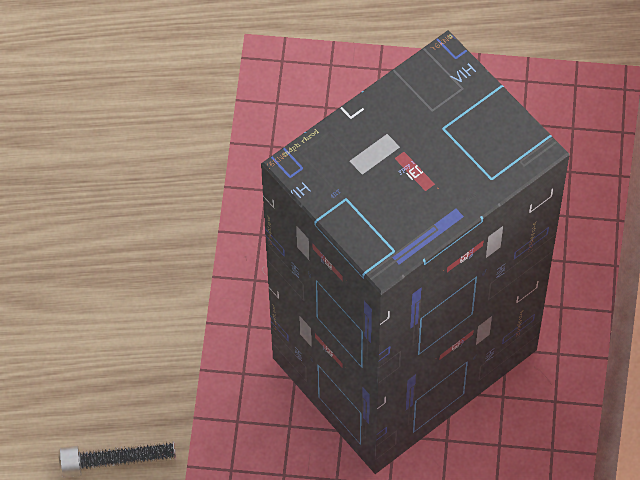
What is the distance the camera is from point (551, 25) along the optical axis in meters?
1.135

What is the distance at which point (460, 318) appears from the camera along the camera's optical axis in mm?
963

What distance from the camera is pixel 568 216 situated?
1091 millimetres

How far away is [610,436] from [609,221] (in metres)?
0.172

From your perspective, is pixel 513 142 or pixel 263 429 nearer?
pixel 513 142

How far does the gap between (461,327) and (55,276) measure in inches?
7.87

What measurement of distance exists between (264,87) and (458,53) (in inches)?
8.18

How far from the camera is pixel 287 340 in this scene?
1.025 metres

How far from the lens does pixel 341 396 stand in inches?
39.70

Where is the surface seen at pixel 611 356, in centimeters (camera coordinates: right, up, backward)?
(11.8, -4.7, -102.9)

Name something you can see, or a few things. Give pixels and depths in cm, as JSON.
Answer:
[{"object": "bolt", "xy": [84, 459], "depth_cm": 103.4}]

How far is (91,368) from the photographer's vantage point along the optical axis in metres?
1.062

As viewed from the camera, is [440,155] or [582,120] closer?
[440,155]

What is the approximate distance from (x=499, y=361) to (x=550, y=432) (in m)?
0.038

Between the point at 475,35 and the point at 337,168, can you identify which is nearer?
the point at 337,168

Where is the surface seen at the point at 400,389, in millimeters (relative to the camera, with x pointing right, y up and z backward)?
(31, -57, -978)

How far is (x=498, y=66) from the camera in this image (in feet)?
3.690

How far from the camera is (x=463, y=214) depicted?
2.945 feet
